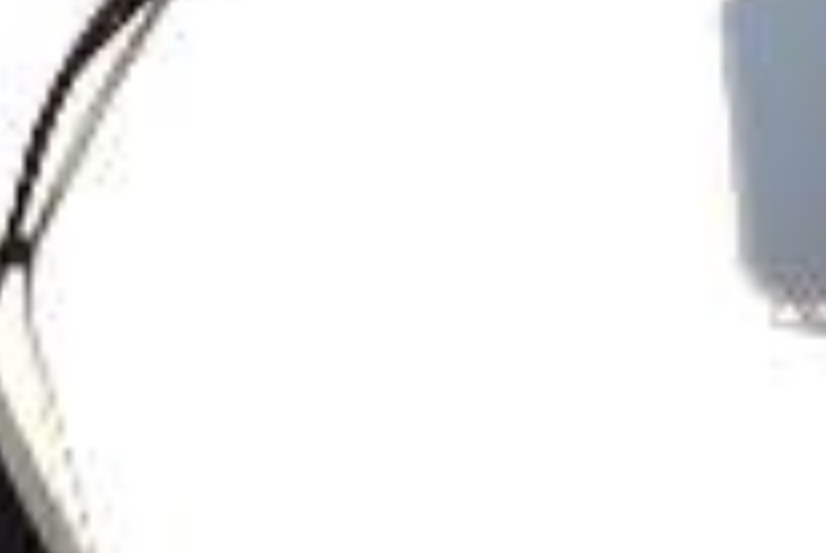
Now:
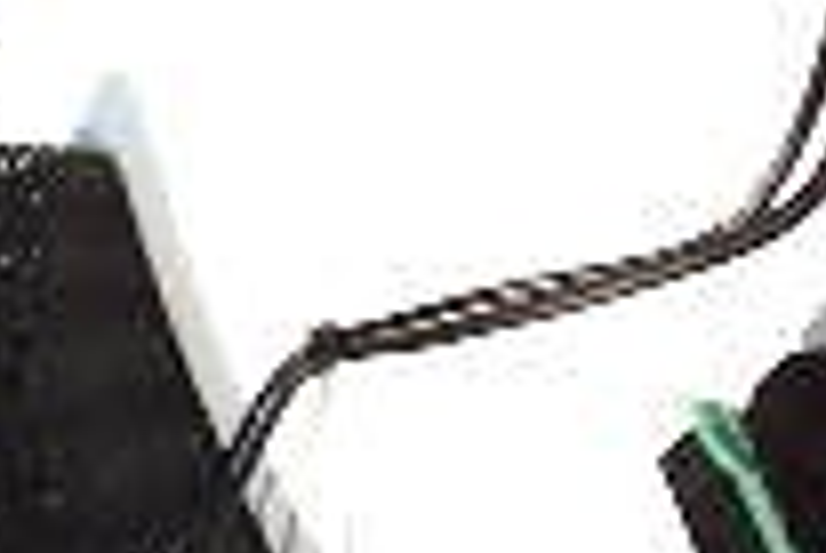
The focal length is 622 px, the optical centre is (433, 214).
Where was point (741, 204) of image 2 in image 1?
out of view
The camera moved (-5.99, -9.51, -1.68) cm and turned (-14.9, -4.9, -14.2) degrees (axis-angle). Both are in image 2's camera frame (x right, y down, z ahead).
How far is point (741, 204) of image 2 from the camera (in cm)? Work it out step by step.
Same point in image 1: out of view, so can't triangulate
Estimated depth ≈ 10.1 cm
